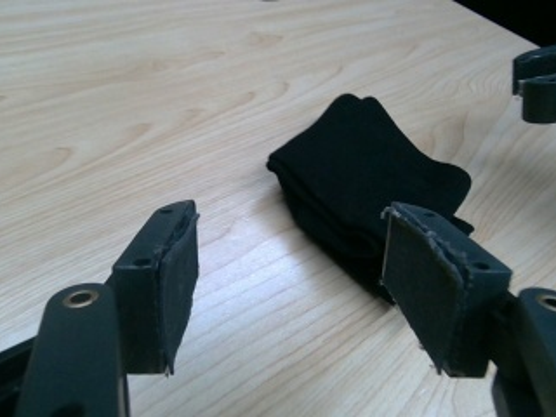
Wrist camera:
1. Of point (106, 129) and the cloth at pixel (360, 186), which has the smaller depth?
The cloth at pixel (360, 186), I think.
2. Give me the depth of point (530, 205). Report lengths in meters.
About 0.261 m from the camera.
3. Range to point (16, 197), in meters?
Approximately 0.179 m.
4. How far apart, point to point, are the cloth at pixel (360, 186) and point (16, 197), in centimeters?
17.2 cm
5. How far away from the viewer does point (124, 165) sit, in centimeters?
Depth: 20.7 cm.
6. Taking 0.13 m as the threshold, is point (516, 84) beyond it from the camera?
yes
